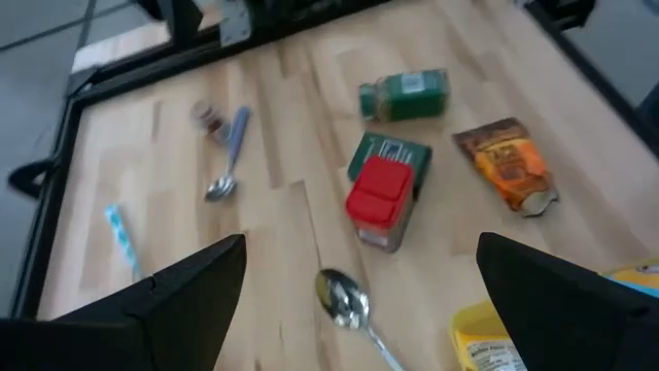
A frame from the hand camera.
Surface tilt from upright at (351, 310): 59°
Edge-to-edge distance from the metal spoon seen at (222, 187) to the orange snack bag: 27.6 centimeters
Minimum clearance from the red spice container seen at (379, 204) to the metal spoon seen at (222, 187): 18.2 centimeters
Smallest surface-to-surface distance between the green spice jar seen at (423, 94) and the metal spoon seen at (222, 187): 16.9 centimeters
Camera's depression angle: 59°
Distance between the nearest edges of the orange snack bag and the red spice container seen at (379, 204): 8.6 centimeters
